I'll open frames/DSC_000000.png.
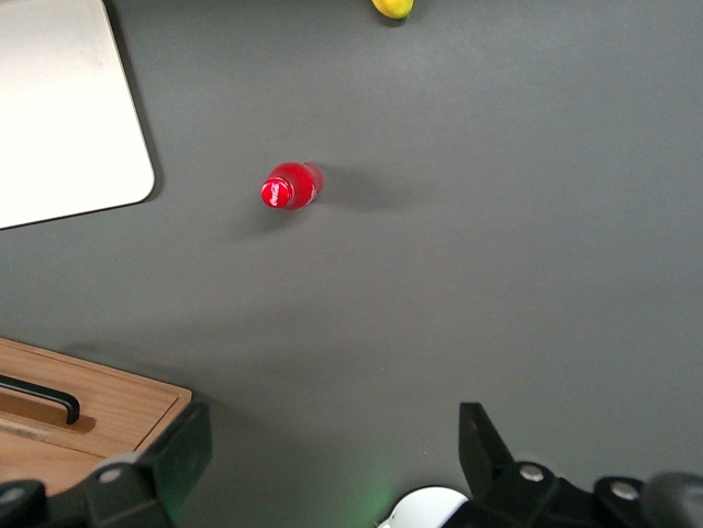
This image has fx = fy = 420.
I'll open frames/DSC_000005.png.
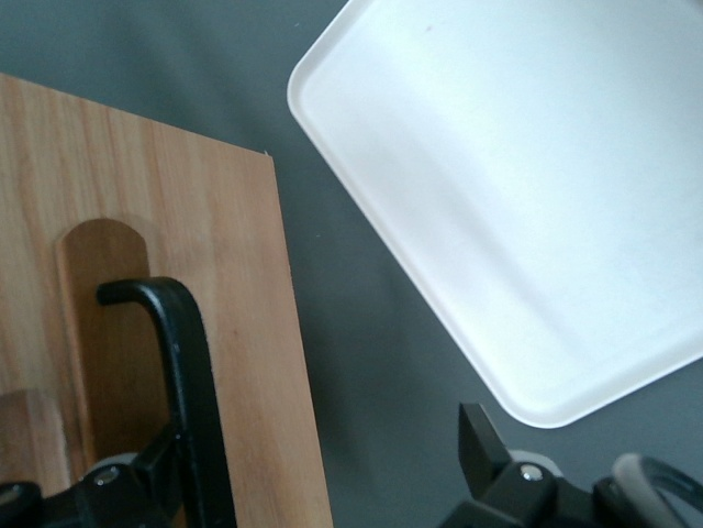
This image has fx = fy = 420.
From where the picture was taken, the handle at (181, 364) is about 4.8 inches away.
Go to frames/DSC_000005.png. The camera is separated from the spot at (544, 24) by 12.2 inches.
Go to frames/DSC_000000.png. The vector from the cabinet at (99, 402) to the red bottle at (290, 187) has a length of 16.4 inches.
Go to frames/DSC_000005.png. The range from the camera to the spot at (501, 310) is 13.2 inches.
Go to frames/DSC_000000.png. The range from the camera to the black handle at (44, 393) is 20.6 inches.
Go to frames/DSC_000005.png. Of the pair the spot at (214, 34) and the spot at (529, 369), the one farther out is the spot at (214, 34).
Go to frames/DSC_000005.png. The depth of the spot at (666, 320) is 11.3 inches.
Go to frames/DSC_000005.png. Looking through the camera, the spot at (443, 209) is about 13.9 inches away.
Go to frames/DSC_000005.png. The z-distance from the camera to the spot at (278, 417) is 7.8 inches.
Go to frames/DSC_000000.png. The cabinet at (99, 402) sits 22.4 inches from the camera.
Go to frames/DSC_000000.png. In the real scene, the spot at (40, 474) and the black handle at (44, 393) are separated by 4.7 inches, point to point.
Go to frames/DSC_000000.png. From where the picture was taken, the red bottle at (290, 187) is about 16.2 inches away.
